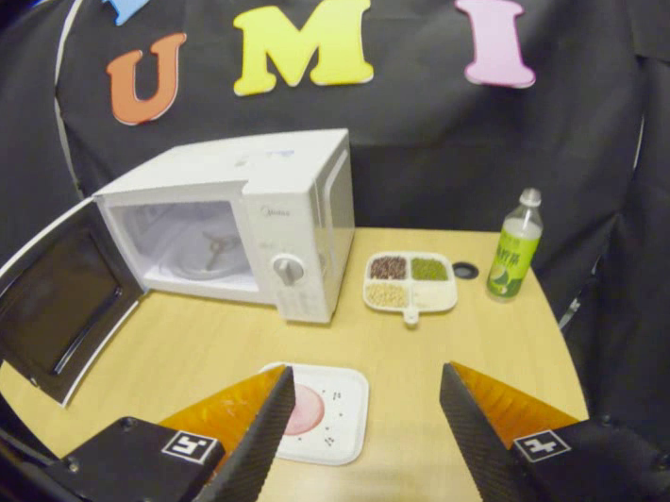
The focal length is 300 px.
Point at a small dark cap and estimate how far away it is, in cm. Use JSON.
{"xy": [465, 270], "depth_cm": 54.7}
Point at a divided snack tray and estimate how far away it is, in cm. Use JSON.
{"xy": [409, 281], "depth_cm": 52.0}
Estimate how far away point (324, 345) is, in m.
0.416
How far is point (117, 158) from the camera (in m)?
0.649
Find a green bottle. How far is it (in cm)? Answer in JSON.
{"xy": [513, 248], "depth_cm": 39.2}
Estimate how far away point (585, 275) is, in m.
0.709
